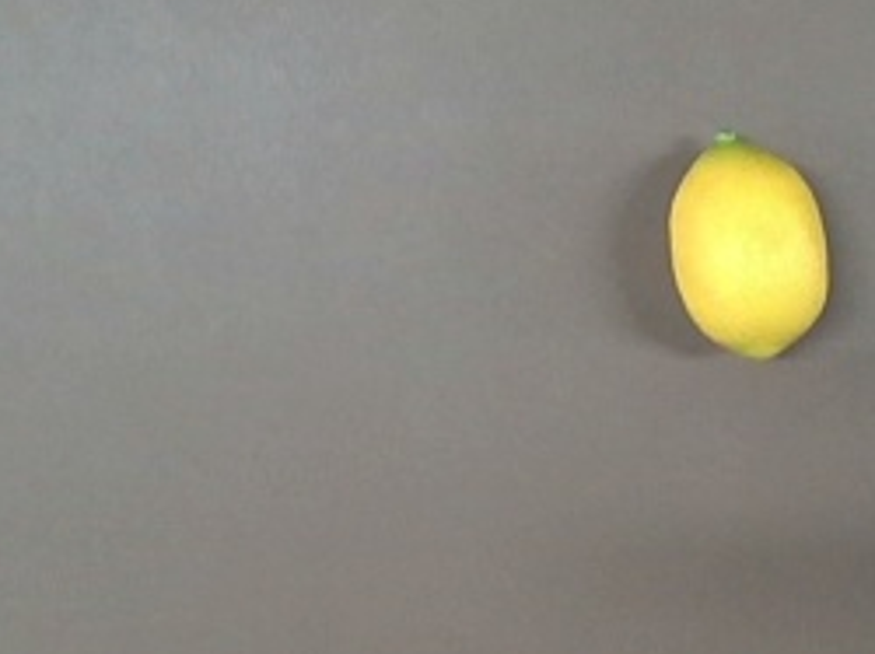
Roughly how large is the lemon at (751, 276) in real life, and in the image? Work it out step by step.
True size ≈ 9.1 cm
Edge pixels: (736, 136), (760, 359)
Size in pixels = sqrt((760 - 736)^2 + (359 - 136)^2) = 224 px
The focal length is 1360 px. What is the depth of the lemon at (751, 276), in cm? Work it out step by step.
Distance from the camera = focal length * true size / size in pixels = 1360 * 9.1 / 224 = 55.2 cm
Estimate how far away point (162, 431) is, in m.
0.608
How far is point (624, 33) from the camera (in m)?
0.577
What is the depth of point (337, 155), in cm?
58.7
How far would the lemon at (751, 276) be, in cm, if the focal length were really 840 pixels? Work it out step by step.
Distance from the camera = focal length * true size / size in pixels = 840 * 9.1 / 224 = 34.1 cm
